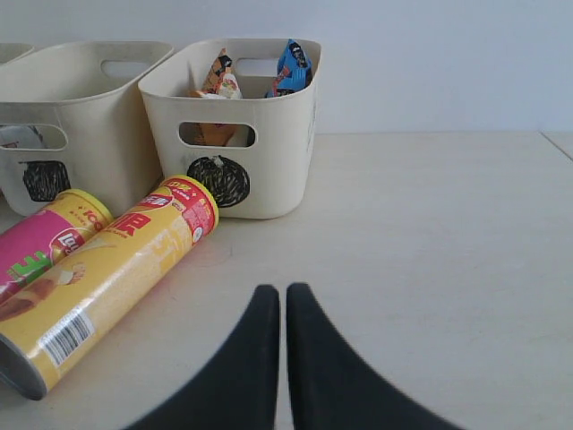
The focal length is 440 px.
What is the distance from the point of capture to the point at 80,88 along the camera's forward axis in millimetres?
641

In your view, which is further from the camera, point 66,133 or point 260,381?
point 66,133

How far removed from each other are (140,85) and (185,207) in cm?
13.4

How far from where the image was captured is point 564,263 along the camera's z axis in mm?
420

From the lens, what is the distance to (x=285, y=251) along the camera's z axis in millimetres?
447

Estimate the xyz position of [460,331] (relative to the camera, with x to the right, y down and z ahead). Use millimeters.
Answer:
(140, 106, 355)

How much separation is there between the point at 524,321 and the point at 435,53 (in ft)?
1.300

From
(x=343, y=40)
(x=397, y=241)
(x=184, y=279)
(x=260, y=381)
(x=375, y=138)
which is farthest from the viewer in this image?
(x=375, y=138)

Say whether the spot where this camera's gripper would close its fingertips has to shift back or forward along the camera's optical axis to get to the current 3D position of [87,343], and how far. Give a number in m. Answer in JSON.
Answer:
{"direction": "forward", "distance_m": 0.189}

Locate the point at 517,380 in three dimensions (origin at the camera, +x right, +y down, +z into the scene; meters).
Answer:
(0.165, 0.129, 0.316)

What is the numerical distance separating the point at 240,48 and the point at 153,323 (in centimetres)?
40.5

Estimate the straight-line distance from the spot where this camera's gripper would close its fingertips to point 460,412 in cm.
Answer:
23.9

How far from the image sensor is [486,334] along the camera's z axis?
1.152ft

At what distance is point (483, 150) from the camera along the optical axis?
2.073 feet

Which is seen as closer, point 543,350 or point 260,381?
point 260,381

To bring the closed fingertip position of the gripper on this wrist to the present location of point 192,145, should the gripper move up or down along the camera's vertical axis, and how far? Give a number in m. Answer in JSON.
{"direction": "up", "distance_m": 0.086}

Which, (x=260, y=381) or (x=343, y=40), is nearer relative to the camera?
(x=260, y=381)

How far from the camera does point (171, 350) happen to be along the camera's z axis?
1.134 ft

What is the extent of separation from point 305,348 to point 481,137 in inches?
26.09

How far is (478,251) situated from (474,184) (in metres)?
0.137

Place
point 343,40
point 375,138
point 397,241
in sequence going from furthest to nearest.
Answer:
point 375,138, point 343,40, point 397,241

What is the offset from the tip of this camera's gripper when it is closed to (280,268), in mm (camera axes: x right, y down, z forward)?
(-4, 36, 304)

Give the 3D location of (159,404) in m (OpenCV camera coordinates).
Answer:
(-0.086, 0.142, 0.305)

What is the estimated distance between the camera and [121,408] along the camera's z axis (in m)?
0.305

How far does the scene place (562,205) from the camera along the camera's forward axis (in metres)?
0.505

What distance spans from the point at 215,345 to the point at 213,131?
0.717 ft

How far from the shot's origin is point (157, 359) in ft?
1.111
